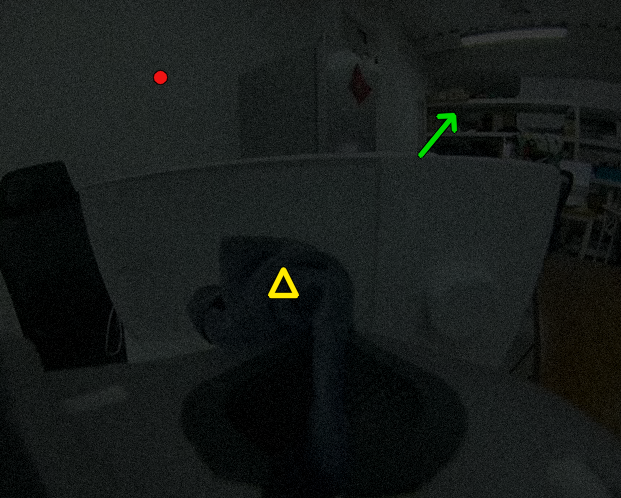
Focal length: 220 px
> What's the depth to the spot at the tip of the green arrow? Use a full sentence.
Looking through the camera, the spot at the tip of the green arrow is about 2.455m away.
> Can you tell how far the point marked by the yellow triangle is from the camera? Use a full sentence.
The point marked by the yellow triangle lies at roughly 0.109m from the camera.
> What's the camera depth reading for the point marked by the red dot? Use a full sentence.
In camera coordinates, the point marked by the red dot has a depth of 0.749m.
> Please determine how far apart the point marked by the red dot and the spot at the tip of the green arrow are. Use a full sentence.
The point marked by the red dot and the spot at the tip of the green arrow sit about 3.512m from each other.
